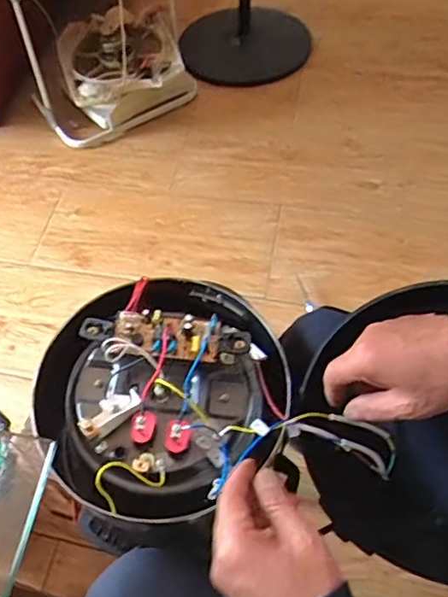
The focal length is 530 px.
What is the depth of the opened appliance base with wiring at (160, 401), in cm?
56.1
